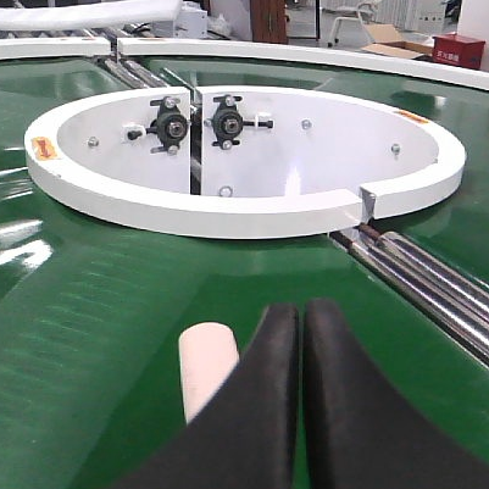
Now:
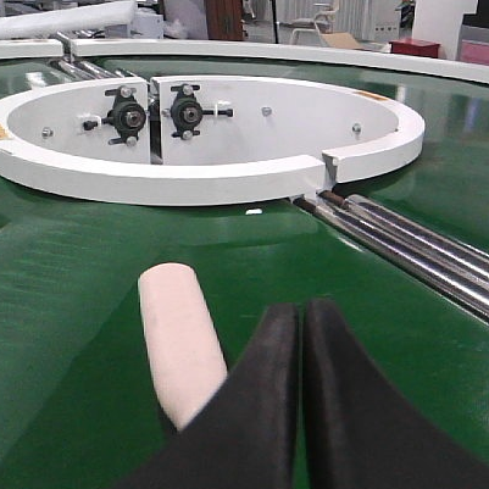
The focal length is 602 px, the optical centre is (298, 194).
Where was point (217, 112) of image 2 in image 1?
[257, 124]
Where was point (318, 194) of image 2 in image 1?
[355, 227]
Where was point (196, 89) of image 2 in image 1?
[238, 100]
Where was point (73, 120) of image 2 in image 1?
[119, 129]
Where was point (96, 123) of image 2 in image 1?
[140, 133]
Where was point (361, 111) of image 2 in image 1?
[401, 133]
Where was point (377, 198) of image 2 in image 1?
[413, 234]
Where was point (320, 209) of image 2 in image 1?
[355, 246]
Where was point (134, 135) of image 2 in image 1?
[176, 145]
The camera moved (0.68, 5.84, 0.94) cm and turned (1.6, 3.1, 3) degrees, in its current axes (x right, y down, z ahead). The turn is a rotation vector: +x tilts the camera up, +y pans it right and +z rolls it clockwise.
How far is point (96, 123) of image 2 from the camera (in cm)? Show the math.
Same point in image 1: (140, 133)
Lens distortion: small
With the camera's turn undone = (140, 133) rotated by (-1.6, -3.1, -3) degrees = (102, 158)
Shift in y = 158 - 123 = 35 px
Pixels from centre = 158 - 194 = -36 px
Depth = (focal length * move down - pixels from centre * move ahead) / shift = (602 * 5.84 - (-36) * 0.94) / 35 = (3515.68 - (-33.84)) / 35 = 3549.52 / 35 = 101.4 cm
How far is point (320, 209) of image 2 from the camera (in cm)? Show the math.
Same point in image 1: (355, 246)
Lens distortion: small
With the camera's turn undone = (355, 246) rotated by (-1.6, -3.1, -3) degrees = (325, 261)
Shift in y = 261 - 209 = 52 px
Pixels from centre = 261 - 194 = 67 px
Depth = (focal length * move down - pixels from centre * move ahead) / shift = (602 * 5.84 - 67 * 0.94) / 52 = (3515.68 - 62.98) / 52 = 3452.7 / 52 = 66.4 cm
